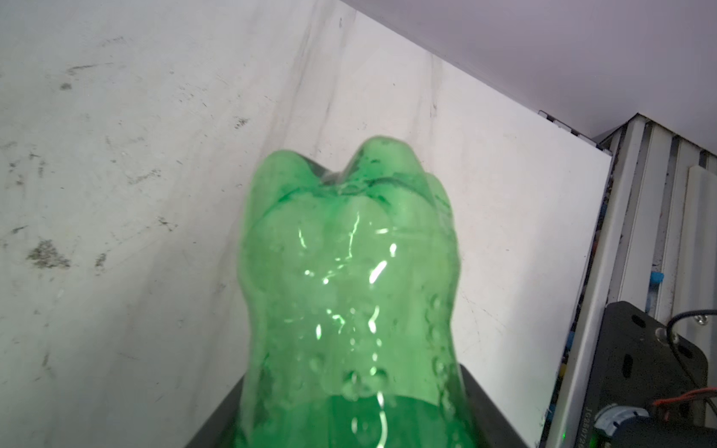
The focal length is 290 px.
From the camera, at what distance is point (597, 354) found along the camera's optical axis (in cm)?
20.7

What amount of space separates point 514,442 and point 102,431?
208mm

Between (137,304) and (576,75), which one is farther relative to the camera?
(576,75)

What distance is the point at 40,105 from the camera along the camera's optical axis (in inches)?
9.04

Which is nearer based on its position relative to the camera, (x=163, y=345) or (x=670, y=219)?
(x=163, y=345)

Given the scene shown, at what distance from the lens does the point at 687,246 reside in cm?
25.3

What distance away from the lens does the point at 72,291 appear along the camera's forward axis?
184mm

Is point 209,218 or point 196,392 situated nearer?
point 196,392

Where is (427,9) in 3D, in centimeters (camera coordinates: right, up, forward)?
(8.5, 24.6, 34.8)

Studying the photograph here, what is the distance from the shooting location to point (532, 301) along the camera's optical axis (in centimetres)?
21.9

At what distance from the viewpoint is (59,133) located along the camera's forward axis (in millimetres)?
223

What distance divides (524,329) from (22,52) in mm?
463

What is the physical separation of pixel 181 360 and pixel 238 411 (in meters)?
0.135

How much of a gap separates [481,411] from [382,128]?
22.9 centimetres

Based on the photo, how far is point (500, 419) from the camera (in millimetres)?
71

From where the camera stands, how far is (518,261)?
9.05 inches

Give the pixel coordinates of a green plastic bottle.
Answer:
(351, 298)

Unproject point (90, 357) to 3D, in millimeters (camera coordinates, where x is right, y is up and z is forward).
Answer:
(-158, -73, 172)
